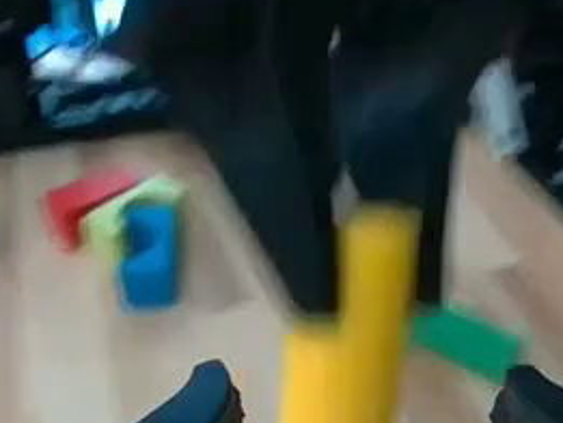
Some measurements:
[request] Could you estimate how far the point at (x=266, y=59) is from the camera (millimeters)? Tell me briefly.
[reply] The depth of the point at (x=266, y=59) is 142 mm.
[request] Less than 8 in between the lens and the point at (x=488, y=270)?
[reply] No.
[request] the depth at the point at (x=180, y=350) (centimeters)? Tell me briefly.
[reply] In camera coordinates, the point at (x=180, y=350) has a depth of 38.1 cm.
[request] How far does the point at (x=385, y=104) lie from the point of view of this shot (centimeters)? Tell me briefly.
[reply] The point at (x=385, y=104) has a depth from the camera of 17.6 cm.
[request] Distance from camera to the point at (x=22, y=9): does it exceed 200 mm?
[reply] Yes.
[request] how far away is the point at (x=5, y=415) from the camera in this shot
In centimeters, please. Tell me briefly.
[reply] Along the camera's viewing axis, the point at (x=5, y=415) is 34.4 cm out.
